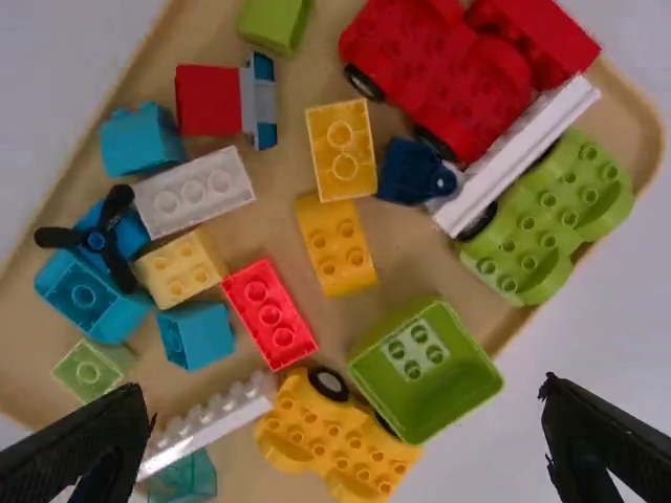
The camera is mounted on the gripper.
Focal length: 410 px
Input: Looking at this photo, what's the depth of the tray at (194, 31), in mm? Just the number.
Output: 221
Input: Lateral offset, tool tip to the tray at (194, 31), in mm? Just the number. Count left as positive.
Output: +82
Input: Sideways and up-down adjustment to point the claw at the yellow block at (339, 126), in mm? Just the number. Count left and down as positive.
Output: +3, -40
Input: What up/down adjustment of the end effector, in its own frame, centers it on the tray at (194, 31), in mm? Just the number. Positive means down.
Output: -85
